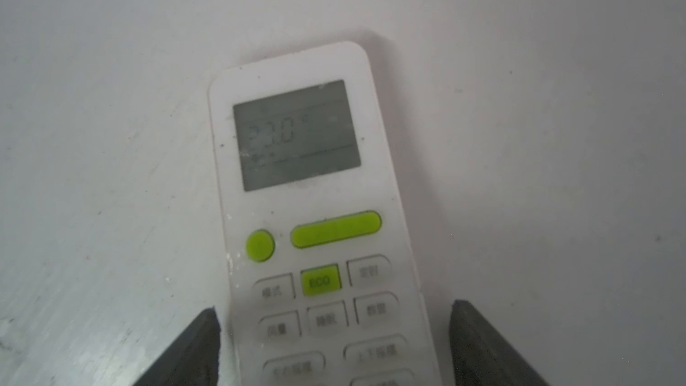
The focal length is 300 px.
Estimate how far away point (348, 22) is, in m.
0.116
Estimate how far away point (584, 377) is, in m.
0.090
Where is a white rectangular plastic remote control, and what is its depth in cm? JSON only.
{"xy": [310, 197], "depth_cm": 9.1}
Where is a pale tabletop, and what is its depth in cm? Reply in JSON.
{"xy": [47, 103], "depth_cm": 11.9}
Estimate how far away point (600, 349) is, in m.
0.091
